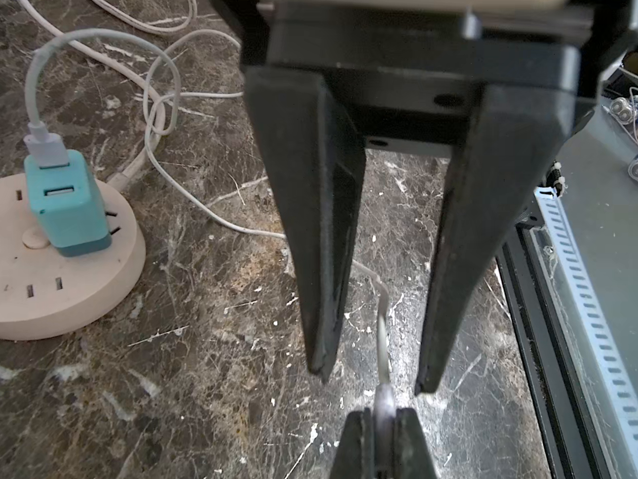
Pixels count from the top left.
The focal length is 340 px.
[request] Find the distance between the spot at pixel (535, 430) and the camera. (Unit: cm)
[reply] 26.4cm
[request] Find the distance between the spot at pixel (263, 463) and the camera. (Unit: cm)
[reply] 22.7cm
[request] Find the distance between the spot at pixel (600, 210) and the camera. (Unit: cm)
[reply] 42.4cm
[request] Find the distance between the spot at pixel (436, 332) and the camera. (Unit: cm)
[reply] 9.0cm
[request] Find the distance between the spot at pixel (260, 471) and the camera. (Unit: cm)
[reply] 22.5cm
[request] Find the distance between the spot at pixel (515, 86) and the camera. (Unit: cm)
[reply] 6.8cm
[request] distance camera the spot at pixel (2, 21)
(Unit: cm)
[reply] 37.1cm
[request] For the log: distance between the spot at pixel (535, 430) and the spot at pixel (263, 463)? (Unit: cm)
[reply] 22.0cm
